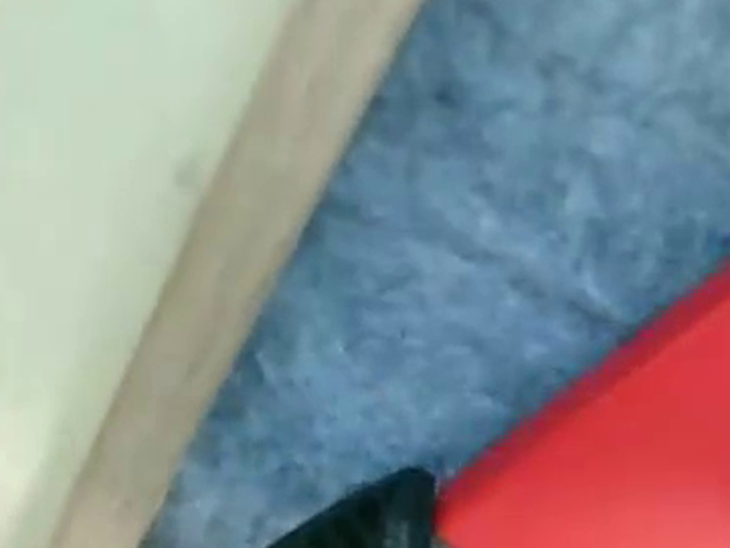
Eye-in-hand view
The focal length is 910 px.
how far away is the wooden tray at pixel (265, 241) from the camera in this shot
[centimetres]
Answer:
9.5 centimetres
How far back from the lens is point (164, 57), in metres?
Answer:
0.097 metres
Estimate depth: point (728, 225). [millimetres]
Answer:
96 millimetres
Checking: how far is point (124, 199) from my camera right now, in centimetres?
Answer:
10.4 centimetres
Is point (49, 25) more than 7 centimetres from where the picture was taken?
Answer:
yep
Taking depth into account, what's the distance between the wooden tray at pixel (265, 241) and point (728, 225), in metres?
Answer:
0.050 metres
